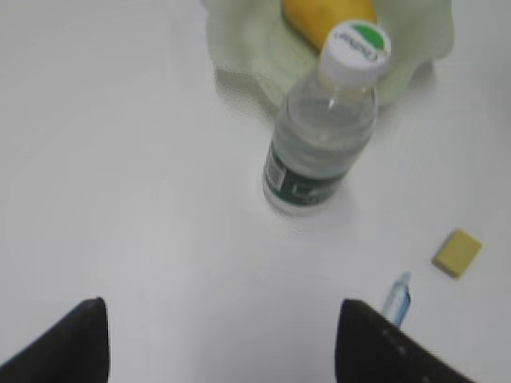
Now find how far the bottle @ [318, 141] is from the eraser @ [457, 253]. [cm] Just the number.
16.1
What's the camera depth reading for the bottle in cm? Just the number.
26.9
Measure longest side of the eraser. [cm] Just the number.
3.4
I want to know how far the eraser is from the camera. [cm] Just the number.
34.7
